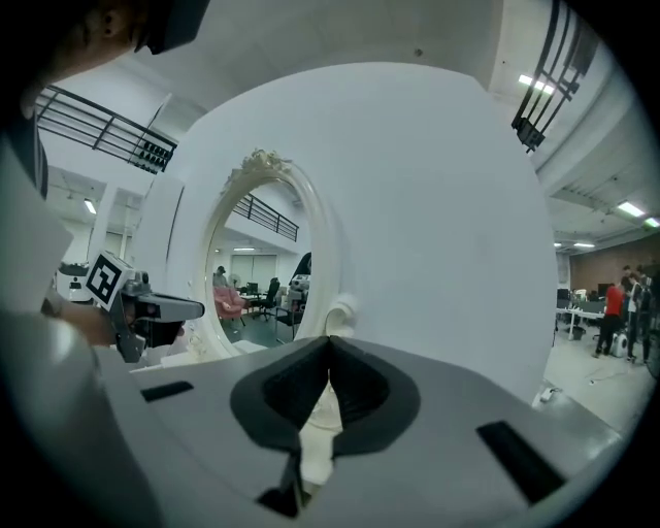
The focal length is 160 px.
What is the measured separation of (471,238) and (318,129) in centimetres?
49.2

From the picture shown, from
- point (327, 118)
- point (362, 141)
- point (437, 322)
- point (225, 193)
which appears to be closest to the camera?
point (437, 322)

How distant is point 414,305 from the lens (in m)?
0.263

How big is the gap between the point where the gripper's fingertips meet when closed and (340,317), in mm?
187

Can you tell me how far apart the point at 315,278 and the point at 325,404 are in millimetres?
278

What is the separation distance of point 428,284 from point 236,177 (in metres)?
0.618

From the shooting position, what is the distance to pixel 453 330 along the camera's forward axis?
0.234 metres

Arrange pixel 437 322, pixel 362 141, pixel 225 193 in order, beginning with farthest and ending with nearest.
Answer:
pixel 225 193
pixel 362 141
pixel 437 322

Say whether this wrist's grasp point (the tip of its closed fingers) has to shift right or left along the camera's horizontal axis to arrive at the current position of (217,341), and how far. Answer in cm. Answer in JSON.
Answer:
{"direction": "left", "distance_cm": 36.8}

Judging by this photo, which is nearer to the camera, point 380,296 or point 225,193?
point 380,296

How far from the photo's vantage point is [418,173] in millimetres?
288

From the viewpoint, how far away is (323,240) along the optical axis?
0.322 m

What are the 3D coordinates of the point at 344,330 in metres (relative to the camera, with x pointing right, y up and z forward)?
(0.031, -0.133, 0.286)

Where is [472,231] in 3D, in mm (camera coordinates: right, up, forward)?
(287, 61, 242)

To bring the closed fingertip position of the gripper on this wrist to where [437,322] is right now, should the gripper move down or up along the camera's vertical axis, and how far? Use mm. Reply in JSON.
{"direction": "down", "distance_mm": 60}

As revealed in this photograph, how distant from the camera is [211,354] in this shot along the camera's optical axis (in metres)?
0.395

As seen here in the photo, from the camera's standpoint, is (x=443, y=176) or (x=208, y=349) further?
(x=208, y=349)

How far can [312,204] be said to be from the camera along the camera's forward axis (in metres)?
0.334

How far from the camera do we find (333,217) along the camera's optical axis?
32.6 centimetres

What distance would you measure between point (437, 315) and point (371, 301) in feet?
0.424

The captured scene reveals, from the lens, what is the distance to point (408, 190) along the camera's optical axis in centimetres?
29.0

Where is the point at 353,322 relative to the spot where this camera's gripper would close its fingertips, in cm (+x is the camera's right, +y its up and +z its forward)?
(5.4, -6.4, 18.2)

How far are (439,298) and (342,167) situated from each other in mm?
353

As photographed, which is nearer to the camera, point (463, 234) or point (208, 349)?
point (463, 234)

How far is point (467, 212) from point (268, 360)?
393mm

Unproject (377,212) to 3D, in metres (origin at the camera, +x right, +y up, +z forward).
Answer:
(0.100, 0.101, 0.304)

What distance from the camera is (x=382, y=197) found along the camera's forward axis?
11.99 inches
